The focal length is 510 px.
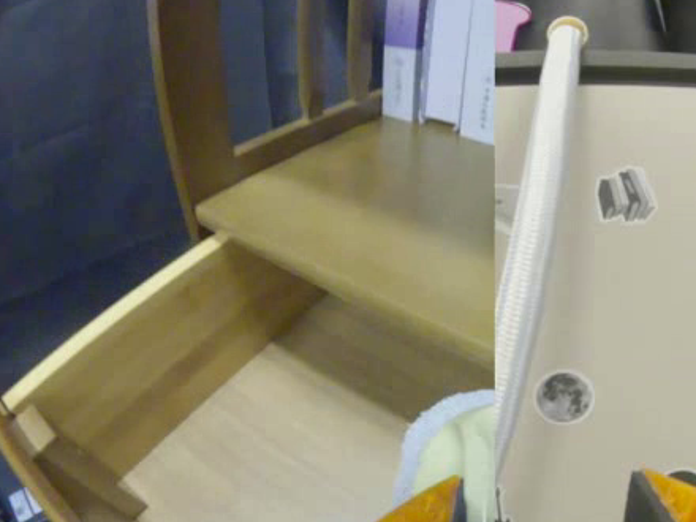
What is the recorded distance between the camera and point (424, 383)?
12.41 inches

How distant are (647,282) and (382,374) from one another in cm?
22.8

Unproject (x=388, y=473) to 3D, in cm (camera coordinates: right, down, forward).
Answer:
(1.6, 13.7, 26.7)

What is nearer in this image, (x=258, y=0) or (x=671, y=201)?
(x=671, y=201)

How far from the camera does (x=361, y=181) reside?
0.970 feet

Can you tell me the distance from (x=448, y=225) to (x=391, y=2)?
0.667ft

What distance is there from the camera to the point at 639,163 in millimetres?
123

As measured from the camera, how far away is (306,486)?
10.52 inches

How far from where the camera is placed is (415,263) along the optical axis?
22.5 centimetres

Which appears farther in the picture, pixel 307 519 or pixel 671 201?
pixel 307 519

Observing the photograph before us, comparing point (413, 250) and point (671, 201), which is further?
point (413, 250)

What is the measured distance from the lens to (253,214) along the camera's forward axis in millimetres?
273

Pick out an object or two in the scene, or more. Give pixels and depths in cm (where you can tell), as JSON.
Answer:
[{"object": "white hose", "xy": [535, 239]}, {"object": "open light wooden drawer", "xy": [223, 416], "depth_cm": 31.1}]

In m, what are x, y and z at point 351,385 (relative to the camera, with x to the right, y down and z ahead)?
(0.000, 0.091, 0.323)

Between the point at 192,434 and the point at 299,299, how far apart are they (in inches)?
5.22

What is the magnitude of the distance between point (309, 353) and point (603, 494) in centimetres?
24.9

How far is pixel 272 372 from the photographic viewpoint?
1.107ft

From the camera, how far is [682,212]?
118 mm
